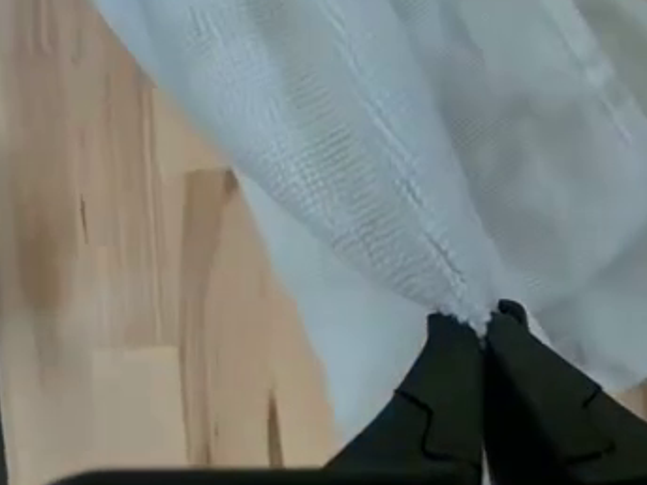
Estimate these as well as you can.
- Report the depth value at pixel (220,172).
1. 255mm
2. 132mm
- 1
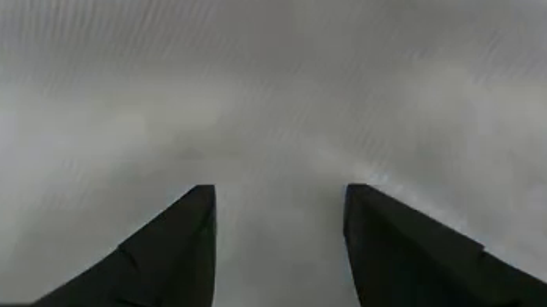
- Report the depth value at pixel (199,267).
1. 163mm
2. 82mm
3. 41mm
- 2
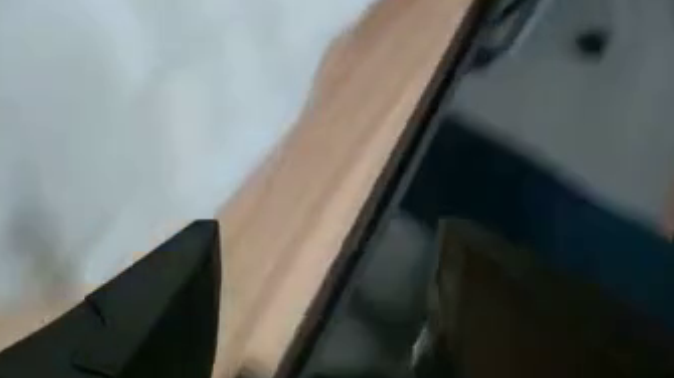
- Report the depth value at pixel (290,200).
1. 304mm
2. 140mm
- 1
